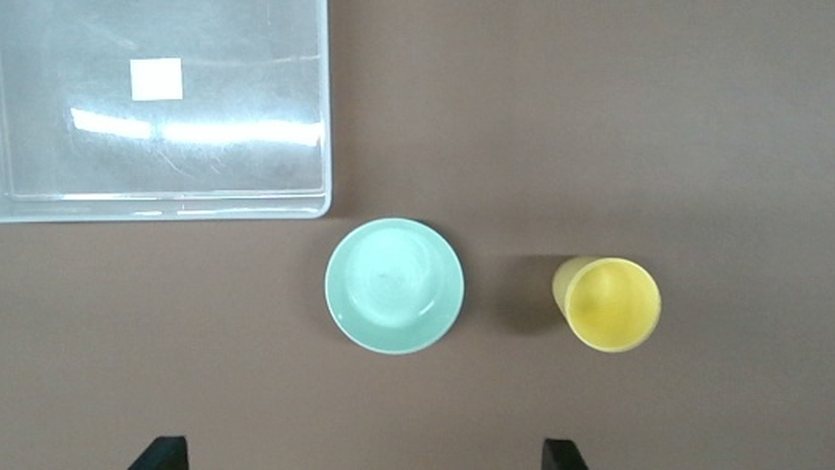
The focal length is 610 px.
The physical width of the cup at (606, 294) comes out to 8.1 centimetres.
